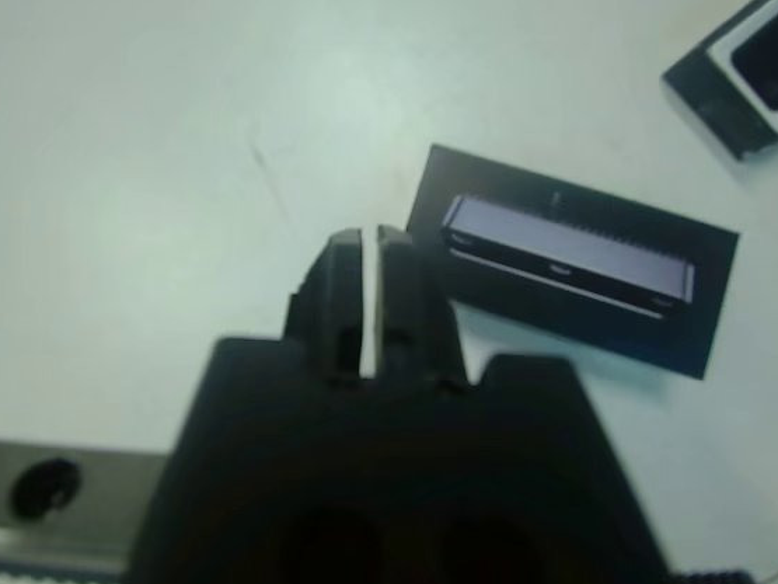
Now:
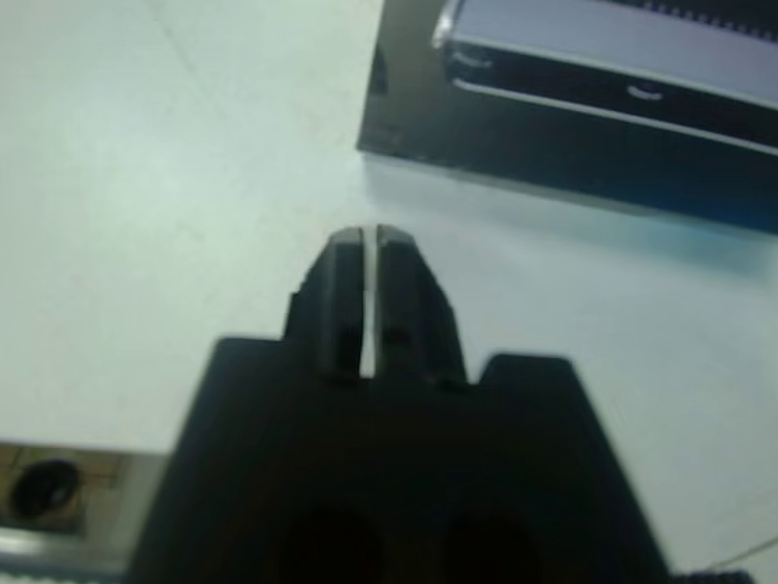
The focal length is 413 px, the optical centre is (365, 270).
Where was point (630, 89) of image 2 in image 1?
[552, 266]
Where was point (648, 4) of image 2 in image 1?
[562, 222]
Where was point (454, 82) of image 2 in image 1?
[450, 249]
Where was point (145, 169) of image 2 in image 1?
[240, 273]
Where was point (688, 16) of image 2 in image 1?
[586, 229]
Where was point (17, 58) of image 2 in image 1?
[167, 191]
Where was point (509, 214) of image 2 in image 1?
[486, 333]
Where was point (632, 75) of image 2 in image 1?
[553, 259]
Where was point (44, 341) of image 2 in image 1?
[132, 389]
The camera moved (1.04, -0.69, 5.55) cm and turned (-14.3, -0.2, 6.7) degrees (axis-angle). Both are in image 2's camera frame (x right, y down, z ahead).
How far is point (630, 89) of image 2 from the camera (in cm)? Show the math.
Same point in image 1: (552, 266)
Lens distortion: small
Corrected for the turn = (552, 266) rotated by (14.3, 0.2, -6.7) degrees = (554, 137)
Parallax in x = 554 − 630 = -76 px
Pixels from centre = 554 − 365 = 189 px
Depth = (focal length × move right − pixels from centre × move ahead) ÷ parallax = (413 × 1.04 − 189 × 5.55) ÷ (-76) = (429.52 − 1048.95) ÷ (-76) = -619.43 ÷ (-76) = 8.2 cm
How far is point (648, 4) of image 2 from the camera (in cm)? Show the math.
Same point in image 1: (562, 222)
Lens distortion: small
Corrected for the turn = (562, 222) rotated by (14.3, 0.2, -6.7) degrees = (564, 87)
Parallax in x = 564 − 648 = -84 px
Pixels from centre = 564 − 365 = 199 px
Depth = (focal length × move right − pixels from centre × move ahead) ÷ parallax = (413 × 1.04 − 199 × 5.55) ÷ (-84) = (429.52 − 1104.45) ÷ (-84) = -674.93 ÷ (-84) = 8.0 cm
